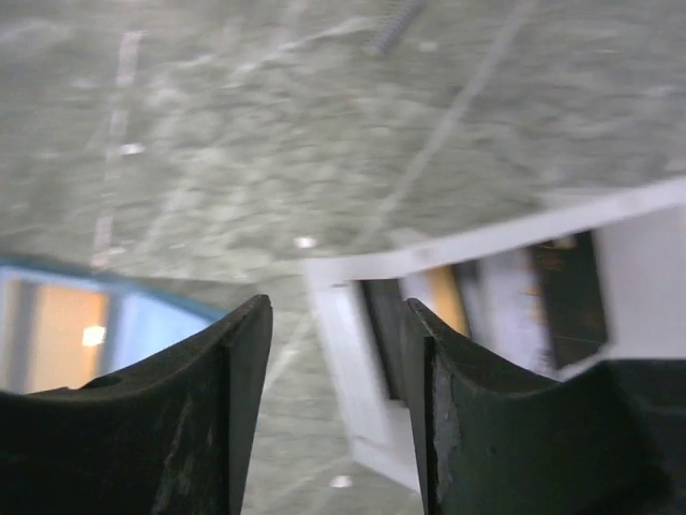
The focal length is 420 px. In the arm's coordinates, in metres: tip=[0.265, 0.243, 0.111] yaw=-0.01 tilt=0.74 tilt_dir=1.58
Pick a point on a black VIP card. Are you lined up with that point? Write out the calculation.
Black VIP card: at (565, 265)
Going straight down, the gripper lands at: (348, 257)
Gap right in the image ≈ 0.126 m
Gap up in the image ≈ -0.003 m
Image right, in the arm's axes = (cos(yaw), sin(yaw)) = (cos(-0.01), sin(-0.01)) = (1.000, -0.010)
Image up, in the arm's axes = (-sin(yaw), cos(yaw)) = (0.010, 1.000)
Move = gap right × image right + gap up × image up = 0.126 × (1.000, -0.010) + (-0.003) × (0.010, 1.000) = (0.126, -0.004) m
Goal = tip + move = (0.265, 0.243) + (0.126, -0.004) = (0.391, 0.239) m
Length of the move = √(0.126² + (-0.004)²) = 0.126 m
Lined up (within 0.02 m)? 0.126 ≥ 0.02, so no
